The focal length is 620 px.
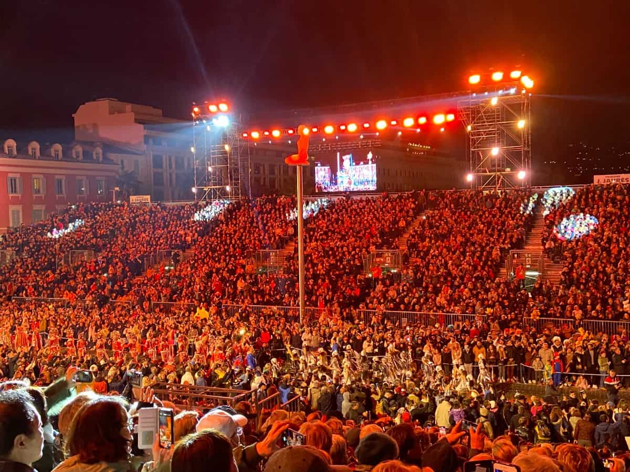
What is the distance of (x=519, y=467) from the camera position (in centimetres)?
316

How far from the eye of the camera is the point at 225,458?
2699 mm

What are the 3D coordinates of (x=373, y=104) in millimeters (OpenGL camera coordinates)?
(2709, 6086, -28922)

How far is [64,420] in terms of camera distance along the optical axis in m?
4.14

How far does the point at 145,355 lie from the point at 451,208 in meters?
13.1

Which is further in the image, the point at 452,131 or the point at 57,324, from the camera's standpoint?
the point at 452,131

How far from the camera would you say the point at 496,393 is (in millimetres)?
13109

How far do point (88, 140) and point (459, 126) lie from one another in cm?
3293

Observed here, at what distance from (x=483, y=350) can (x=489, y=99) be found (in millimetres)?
13234

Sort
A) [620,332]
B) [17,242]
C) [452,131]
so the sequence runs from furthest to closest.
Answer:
[452,131], [17,242], [620,332]

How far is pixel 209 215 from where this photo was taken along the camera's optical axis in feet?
101

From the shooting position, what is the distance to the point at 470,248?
20.9 m

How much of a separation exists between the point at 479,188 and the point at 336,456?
875 inches

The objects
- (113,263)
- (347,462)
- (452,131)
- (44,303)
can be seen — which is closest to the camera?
(347,462)

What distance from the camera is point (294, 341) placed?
16438 millimetres

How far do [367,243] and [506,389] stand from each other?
10.4m

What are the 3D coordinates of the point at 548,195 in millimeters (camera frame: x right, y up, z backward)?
(8731, 1499, -23328)

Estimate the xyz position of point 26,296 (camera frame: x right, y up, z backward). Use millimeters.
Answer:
(-12385, -2581, -26828)

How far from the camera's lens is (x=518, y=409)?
10.0 metres

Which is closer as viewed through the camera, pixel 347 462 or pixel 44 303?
pixel 347 462

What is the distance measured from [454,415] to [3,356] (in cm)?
1293

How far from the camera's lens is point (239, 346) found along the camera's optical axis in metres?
16.1
